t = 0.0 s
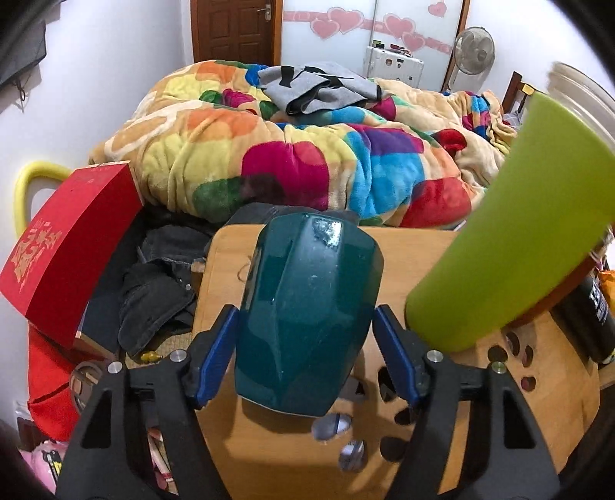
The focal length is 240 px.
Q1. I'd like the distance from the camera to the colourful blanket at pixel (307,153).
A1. 34.1 centimetres

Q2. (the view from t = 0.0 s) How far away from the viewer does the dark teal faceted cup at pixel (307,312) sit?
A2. 9.2 centimetres

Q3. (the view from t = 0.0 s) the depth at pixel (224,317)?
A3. 9.8 centimetres

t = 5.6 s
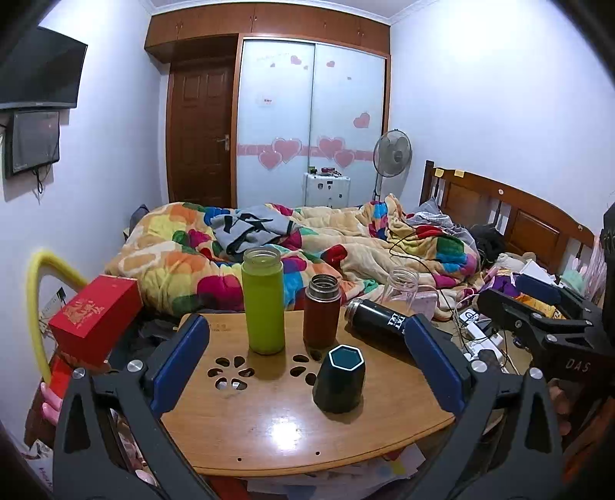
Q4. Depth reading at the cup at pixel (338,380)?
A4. 25.8 centimetres

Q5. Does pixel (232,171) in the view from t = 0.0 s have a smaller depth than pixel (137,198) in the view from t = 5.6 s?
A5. Yes

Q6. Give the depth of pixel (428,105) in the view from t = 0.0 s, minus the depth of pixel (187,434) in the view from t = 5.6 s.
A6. 48.0 centimetres

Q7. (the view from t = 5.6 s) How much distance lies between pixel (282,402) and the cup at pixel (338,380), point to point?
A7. 10.3 centimetres

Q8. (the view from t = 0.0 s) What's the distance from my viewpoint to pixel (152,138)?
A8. 29.7 centimetres

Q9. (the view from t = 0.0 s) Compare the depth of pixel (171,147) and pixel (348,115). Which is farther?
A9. Pixel (348,115)

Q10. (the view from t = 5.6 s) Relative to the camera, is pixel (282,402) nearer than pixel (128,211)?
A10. Yes

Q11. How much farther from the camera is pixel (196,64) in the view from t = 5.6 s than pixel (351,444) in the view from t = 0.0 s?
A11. 184.0 centimetres

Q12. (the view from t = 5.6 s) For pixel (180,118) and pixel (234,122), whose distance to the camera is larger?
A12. Pixel (180,118)

